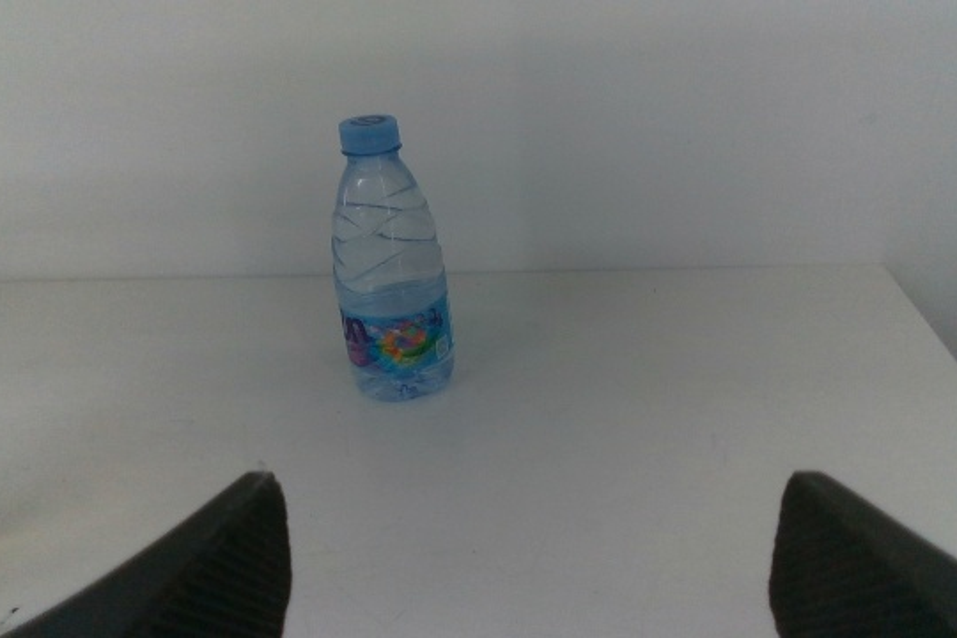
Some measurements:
Looking at the image, is the bottle at pixel (389,266) situated on the gripper's left or right?
left

what depth is the bottle at pixel (389,266) at
44.8 cm

